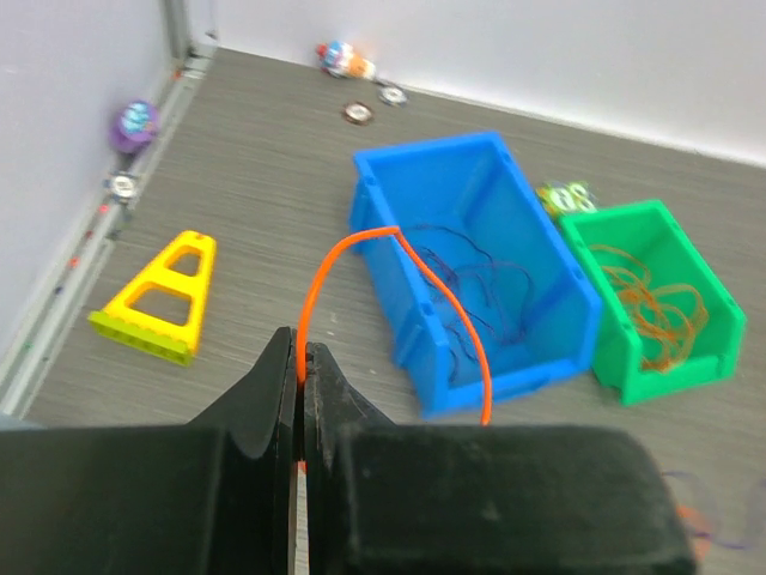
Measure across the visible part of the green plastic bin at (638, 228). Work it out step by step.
Actual span ≈ 18.3 cm
Edges: (638, 204), (679, 390)
Span in the image = √((679 - 638)² + (390 - 204)²) = 190 px
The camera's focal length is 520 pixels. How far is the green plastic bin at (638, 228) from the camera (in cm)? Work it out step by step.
Depth = focal length · actual span / span in the image = 520 · 18.3 / 190 = 50.1 cm
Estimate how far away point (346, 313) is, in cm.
52.2
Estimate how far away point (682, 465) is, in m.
0.469
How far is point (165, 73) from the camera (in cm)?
71.5
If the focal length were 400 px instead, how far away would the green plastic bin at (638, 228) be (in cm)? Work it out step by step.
Depth = focal length · actual span / span in the image = 400 · 18.3 / 190 = 38.5 cm
